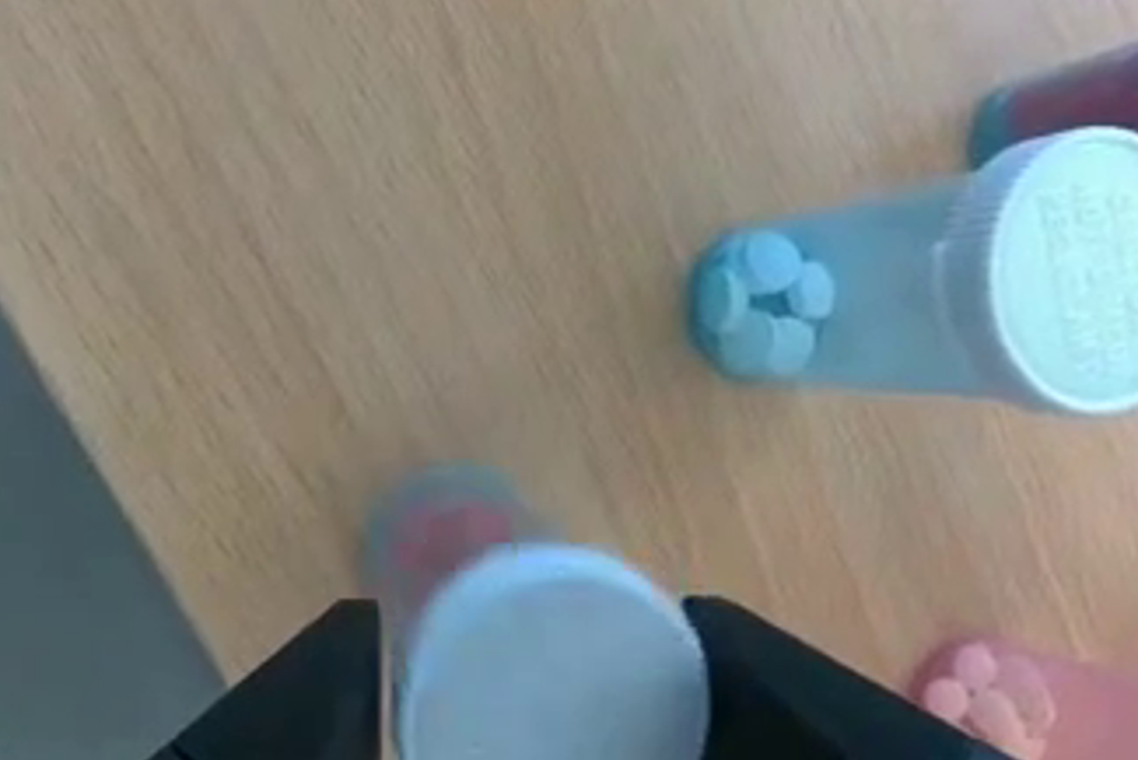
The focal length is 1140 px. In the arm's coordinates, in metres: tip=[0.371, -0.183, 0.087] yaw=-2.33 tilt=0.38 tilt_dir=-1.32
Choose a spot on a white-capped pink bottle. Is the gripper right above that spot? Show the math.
White-capped pink bottle: at (540, 702)
Going straight down, the gripper lands at: (560, 664)
Error right in the picture ≈ -0.008 m
Error up in the picture ≈ 0.001 m
Picture right, in the arm's axes = (cos(yaw), sin(yaw)) = (cos(-2.33), sin(-2.33)) = (-0.688, -0.725)
Picture up, in the arm's axes = (-sin(yaw), cos(yaw)) = (0.725, -0.688)
Move = error right × picture right + error up × picture up = -0.008 × (-0.688, -0.725) + 0.001 × (0.725, -0.688) = (0.006, 0.005) m
New position = tip + move = (0.371, -0.183) + (0.006, 0.005) = (0.377, -0.178) m
Length of the move = √(0.006² + 0.005²) = 0.008 m
Lined up (within 0.02 m)? 0.008 < 0.02, so yes
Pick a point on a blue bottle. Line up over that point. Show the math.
Blue bottle: at (982, 285)
Going straight down, the gripper lands at: (560, 664)
Error right in the picture ≈ 0.034 m
Error up in the picture ≈ 0.035 m
Picture right, in the arm's axes = (cos(yaw), sin(yaw)) = (cos(-2.33), sin(-2.33)) = (-0.688, -0.725)
Picture up, in the arm's axes = (-sin(yaw), cos(yaw)) = (0.725, -0.688)
Move = error right × picture right + error up × picture up = 0.034 × (-0.688, -0.725) + 0.035 × (0.725, -0.688) = (0.002, -0.049) m
New position = tip + move = (0.371, -0.183) + (0.002, -0.049) = (0.373, -0.232) m
Length of the move = √(0.002² + (-0.049)²) = 0.049 m
Lined up before the move (within 0.02 m)? 0.049 ≥ 0.02, so no
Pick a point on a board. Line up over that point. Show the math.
Board: at (211, 260)
Going straight down, the gripper lands at: (560, 664)
Error right in the picture ≈ -0.033 m
Error up in the picture ≈ 0.043 m
Picture right, in the arm's axes = (cos(yaw), sin(yaw)) = (cos(-2.33), sin(-2.33)) = (-0.688, -0.725)
Picture up, in the arm's axes = (-sin(yaw), cos(yaw)) = (0.725, -0.688)
Move = error right × picture right + error up × picture up = -0.033 × (-0.688, -0.725) + 0.043 × (0.725, -0.688) = (0.054, -0.006) m
New position = tip + move = (0.371, -0.183) + (0.054, -0.006) = (0.425, -0.189) m
Length of the move = √(0.054² + (-0.006)²) = 0.054 m
Lined up before the move (within 0.02 m)? 0.054 ≥ 0.02, so no
